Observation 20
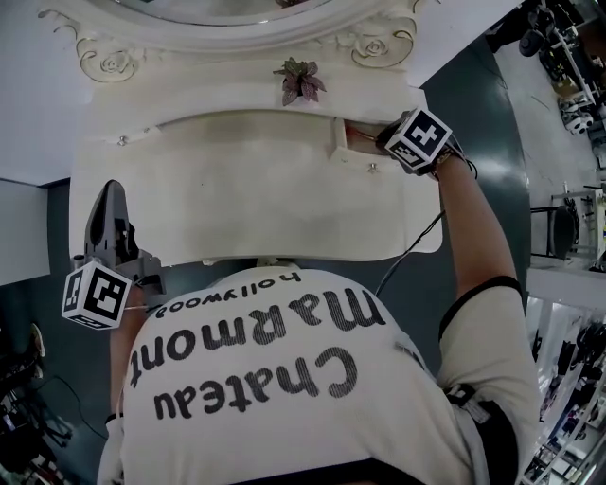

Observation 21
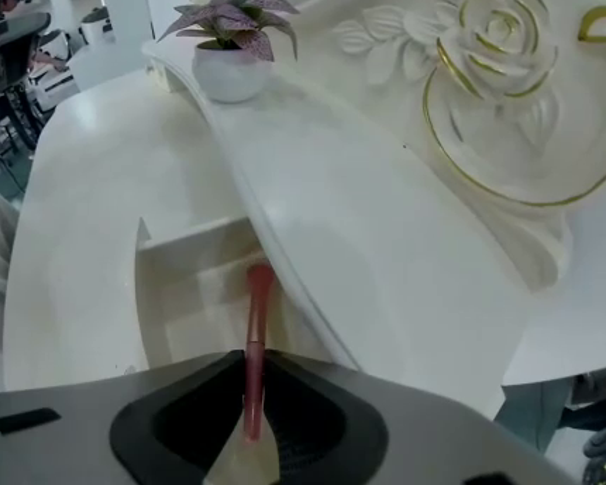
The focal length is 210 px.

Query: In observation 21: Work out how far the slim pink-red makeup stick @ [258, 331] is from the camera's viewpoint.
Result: 108 mm
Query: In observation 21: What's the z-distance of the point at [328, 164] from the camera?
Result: 127 mm
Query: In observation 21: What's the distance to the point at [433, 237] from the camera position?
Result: 116 mm
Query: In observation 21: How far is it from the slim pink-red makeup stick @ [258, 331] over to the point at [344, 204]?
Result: 82 mm
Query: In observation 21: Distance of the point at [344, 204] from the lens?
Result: 113 mm
